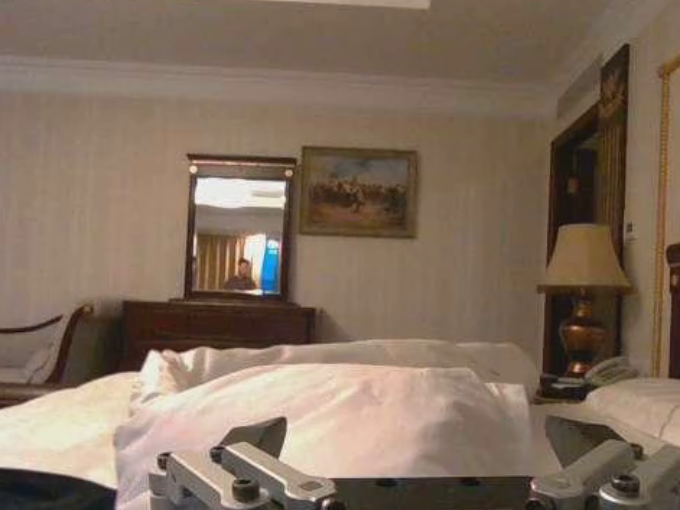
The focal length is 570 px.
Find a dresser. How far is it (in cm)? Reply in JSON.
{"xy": [179, 325], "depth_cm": 322.7}
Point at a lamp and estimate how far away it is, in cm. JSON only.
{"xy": [583, 268], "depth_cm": 243.3}
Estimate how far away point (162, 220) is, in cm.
366.6
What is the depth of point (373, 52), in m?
3.360
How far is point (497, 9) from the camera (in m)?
2.851
